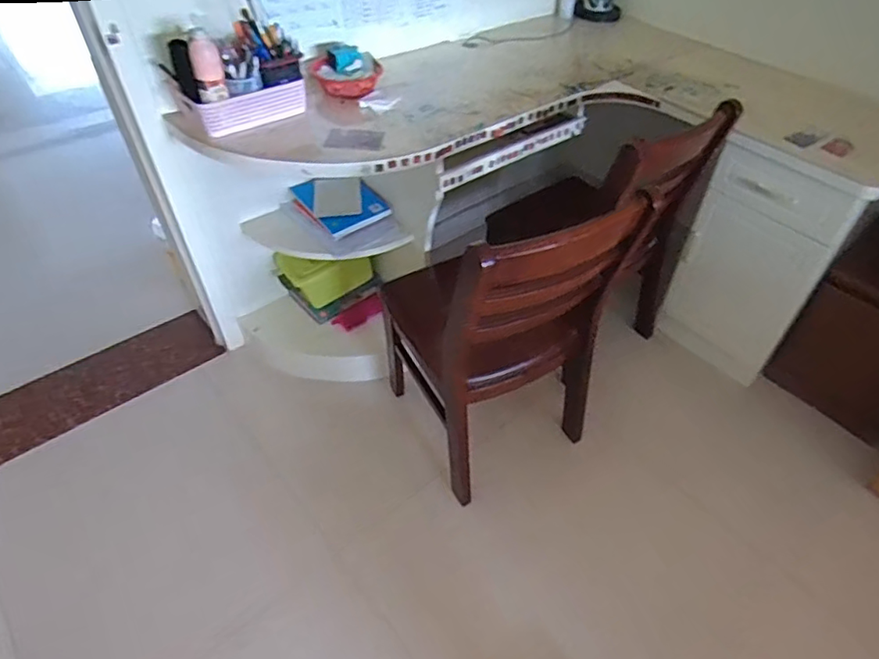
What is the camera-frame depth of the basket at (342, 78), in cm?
140.7
